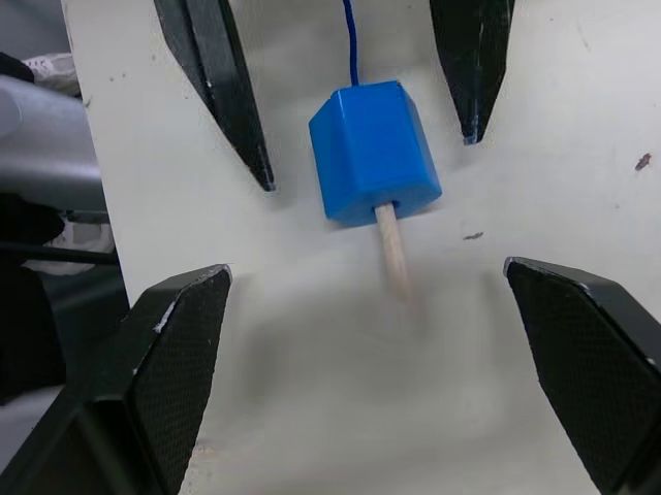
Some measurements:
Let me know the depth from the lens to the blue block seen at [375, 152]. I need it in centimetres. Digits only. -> 10.2
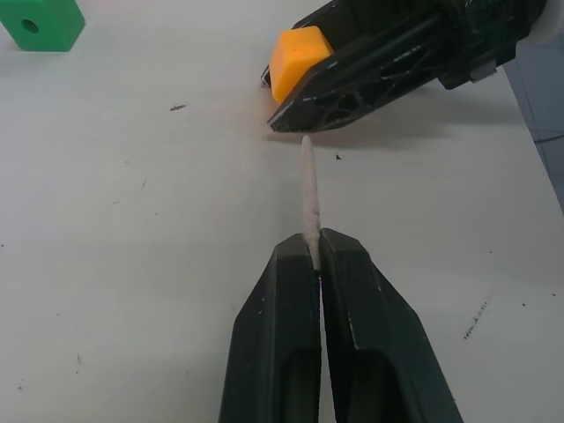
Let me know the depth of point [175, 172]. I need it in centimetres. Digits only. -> 14.5
